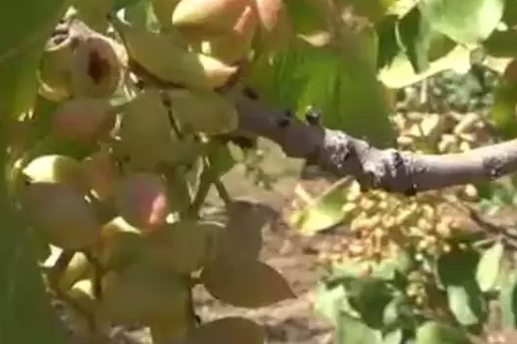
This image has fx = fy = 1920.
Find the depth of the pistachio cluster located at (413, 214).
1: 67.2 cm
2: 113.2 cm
2
